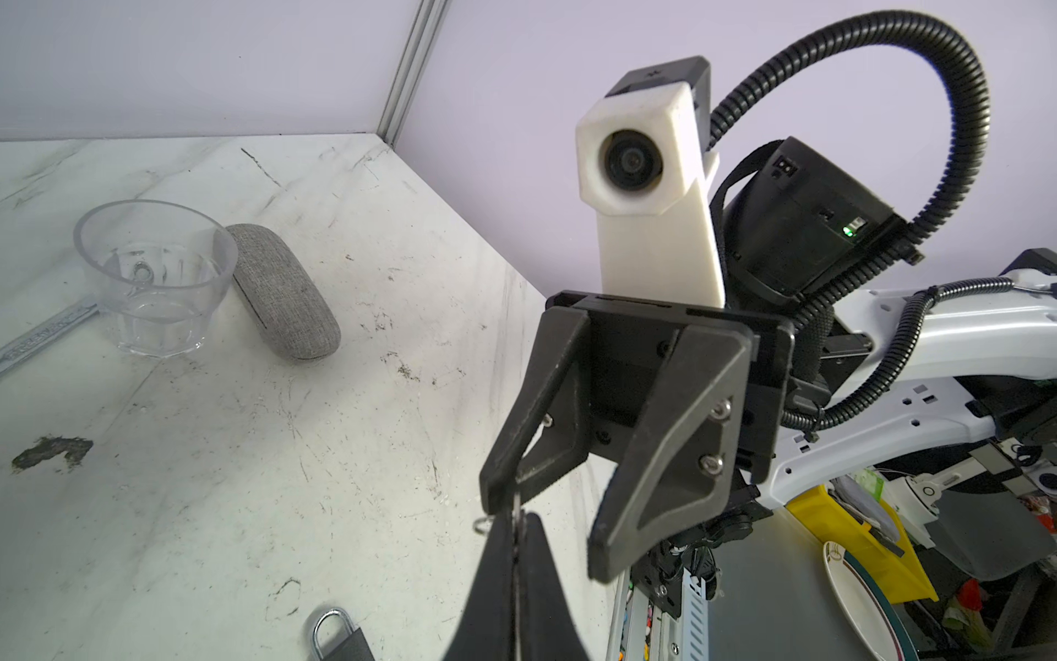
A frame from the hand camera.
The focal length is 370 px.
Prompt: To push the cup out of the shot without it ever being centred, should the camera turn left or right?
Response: Right.

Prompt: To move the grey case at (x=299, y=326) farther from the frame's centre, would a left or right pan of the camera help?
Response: Right.

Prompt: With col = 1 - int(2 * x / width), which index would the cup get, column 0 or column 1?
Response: Column 1.

